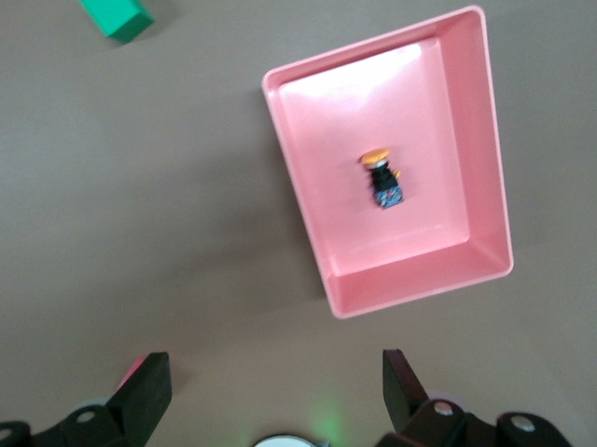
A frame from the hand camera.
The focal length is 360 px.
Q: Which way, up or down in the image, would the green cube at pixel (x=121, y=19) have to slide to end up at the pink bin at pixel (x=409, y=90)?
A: down
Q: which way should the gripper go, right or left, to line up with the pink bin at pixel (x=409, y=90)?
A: right
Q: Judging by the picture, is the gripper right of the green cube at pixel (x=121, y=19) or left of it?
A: right
